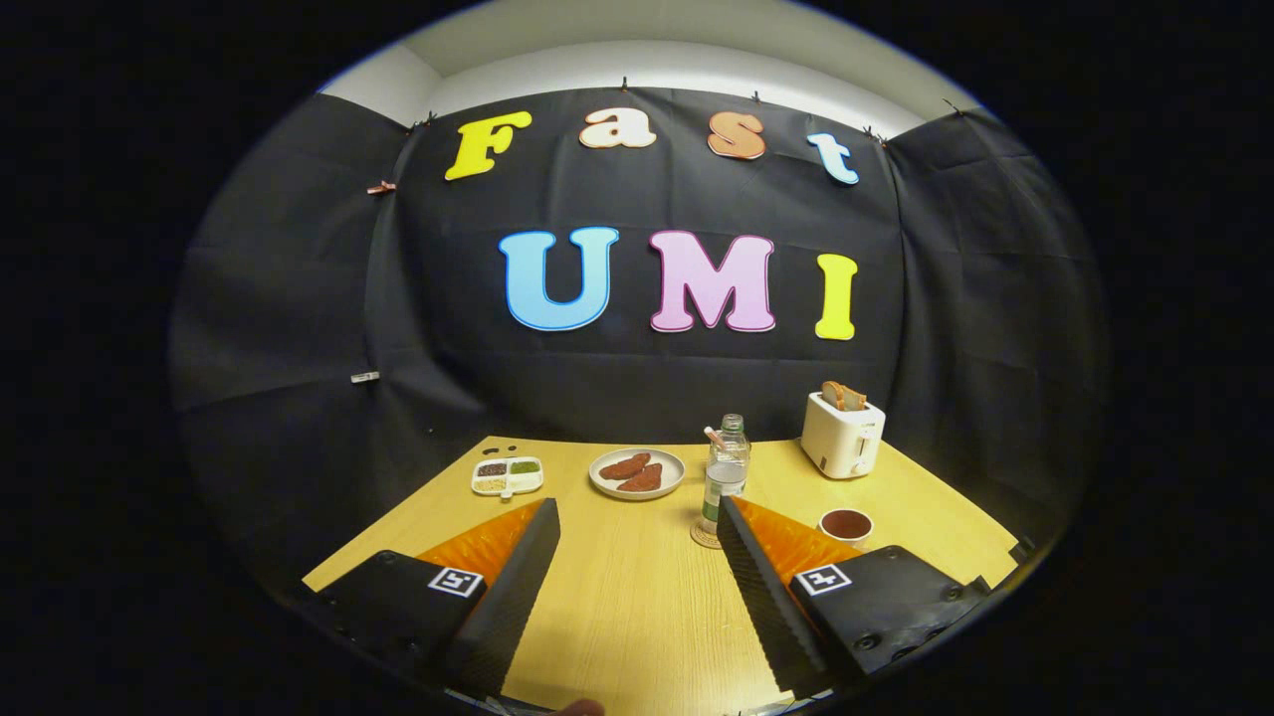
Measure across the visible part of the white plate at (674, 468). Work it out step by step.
Real size ≈ 20.4 cm
Edge pixels: (589, 474), (684, 474)
Size in the image = 684 − 589 = 95 px
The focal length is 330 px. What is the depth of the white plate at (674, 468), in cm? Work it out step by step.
Depth = focal length × real size ÷ size in the image = 330 × 20.4 ÷ 95 = 70.9 cm
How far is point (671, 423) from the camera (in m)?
0.881
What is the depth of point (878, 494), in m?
0.487
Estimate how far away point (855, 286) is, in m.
0.893
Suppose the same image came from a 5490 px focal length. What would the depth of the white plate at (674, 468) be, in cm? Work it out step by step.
Depth = focal length × real size ÷ size in the image = 5490 × 20.4 ÷ 95 = 1178.9 cm
